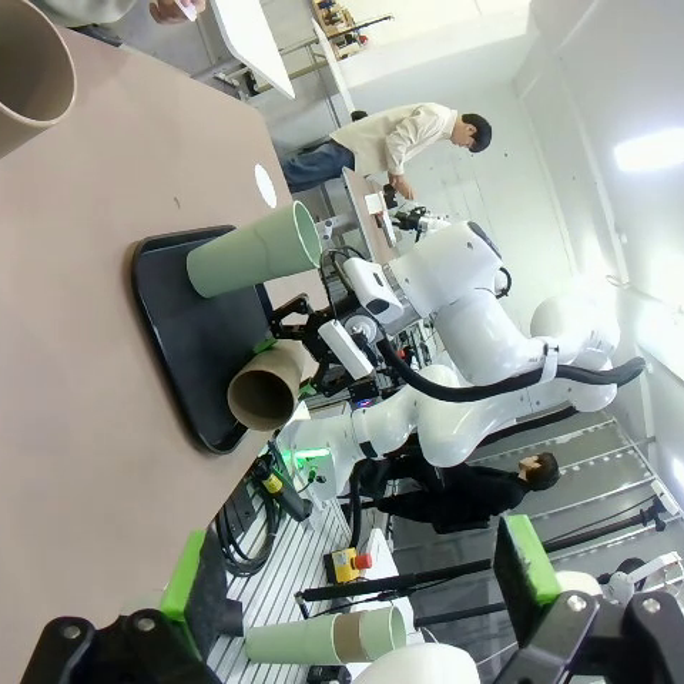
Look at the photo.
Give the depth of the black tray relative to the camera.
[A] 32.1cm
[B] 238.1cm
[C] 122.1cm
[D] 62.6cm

[D]

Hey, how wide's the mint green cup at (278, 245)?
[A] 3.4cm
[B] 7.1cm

[B]

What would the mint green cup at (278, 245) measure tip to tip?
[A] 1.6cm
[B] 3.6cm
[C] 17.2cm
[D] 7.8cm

[C]

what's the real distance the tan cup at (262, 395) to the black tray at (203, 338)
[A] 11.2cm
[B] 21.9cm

[A]

